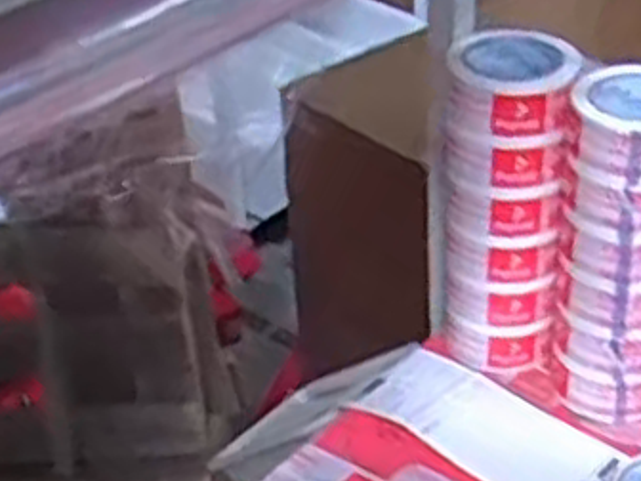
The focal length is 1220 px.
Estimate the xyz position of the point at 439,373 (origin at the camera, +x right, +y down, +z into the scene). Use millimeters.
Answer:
(106, 118, 1072)

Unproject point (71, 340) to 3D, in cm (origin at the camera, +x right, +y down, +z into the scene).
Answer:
(-27.1, 11.1, 135.7)

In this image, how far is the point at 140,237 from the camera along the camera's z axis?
1.240 metres

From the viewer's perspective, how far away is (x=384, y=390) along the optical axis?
1084mm

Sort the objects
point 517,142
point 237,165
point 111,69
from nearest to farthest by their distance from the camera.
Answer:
1. point 111,69
2. point 517,142
3. point 237,165

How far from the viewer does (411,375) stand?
1.084m

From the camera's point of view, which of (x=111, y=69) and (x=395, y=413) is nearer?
(x=111, y=69)

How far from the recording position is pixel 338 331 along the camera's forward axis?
6.460ft

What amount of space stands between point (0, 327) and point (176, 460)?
254 millimetres

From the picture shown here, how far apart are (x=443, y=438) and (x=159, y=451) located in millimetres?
521

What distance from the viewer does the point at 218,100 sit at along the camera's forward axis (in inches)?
101.60

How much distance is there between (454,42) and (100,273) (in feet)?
1.528

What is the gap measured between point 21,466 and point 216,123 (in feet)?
4.215

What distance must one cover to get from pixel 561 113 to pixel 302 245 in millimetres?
982

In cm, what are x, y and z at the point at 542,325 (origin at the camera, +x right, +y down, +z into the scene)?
(19.6, 7.4, 105.9)

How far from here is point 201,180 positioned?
2.688 metres

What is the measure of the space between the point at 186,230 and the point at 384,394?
12.51 inches

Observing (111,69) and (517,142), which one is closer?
(111,69)

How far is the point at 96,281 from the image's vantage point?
1302mm

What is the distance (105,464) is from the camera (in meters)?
1.436

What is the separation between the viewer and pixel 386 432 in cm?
102.1

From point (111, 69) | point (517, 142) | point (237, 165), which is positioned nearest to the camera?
point (111, 69)

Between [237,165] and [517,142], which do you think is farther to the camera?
[237,165]
